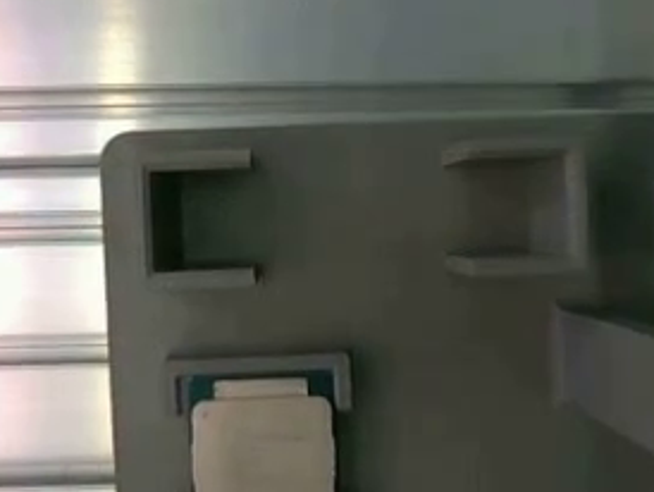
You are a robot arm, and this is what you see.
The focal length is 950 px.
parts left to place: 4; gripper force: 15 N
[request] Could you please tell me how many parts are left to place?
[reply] There are 4 parts left to place.
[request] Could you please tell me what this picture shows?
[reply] It shows a dark gray board or tray with raised bracket-like holders, one of them holding a pale beige piece, on a shiny metallic ribbed surface.
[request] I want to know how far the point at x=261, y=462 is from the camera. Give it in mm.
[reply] 286 mm
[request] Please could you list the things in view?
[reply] Gray panel, raised brackets, beige and teal object, metallic grooved surface
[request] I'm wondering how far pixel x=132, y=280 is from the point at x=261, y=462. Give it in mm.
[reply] 69 mm
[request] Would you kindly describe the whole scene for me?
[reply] A dark gray panel with a rounded corner lies over a shiny, silvery surface with parallel grooves. Raised gray brackets stand on the panel, two of them open toward each other near the top. Near the bottom, a pale beige object with a dark teal part behind it sits in another bracket.
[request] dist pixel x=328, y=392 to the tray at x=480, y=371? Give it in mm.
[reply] 51 mm
